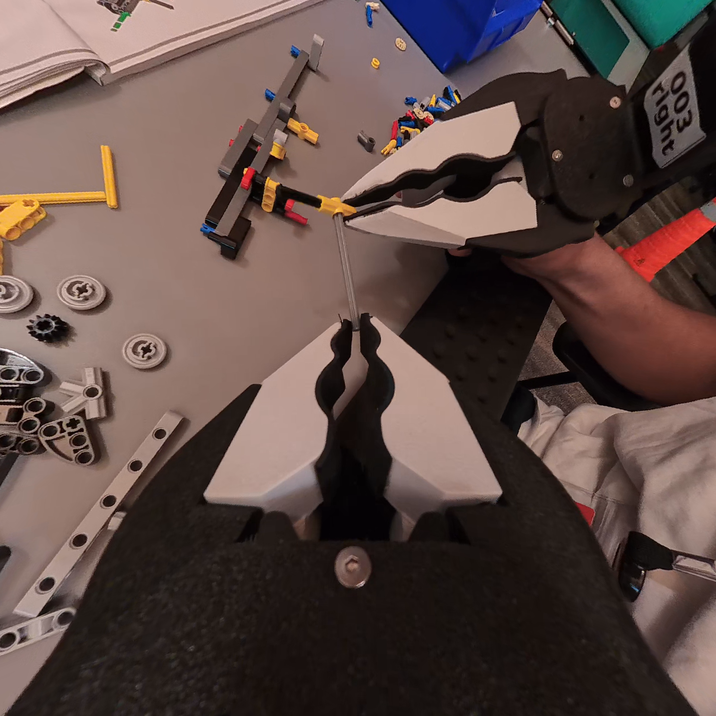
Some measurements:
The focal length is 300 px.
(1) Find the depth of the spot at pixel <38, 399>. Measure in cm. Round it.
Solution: 13 cm
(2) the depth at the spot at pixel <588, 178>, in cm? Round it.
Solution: 16 cm
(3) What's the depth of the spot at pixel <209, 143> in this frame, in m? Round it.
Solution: 0.21 m
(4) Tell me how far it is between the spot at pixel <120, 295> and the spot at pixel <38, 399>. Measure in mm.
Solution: 61 mm
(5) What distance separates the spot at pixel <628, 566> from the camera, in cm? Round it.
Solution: 18 cm
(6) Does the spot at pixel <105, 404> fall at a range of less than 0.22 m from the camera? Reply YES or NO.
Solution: YES
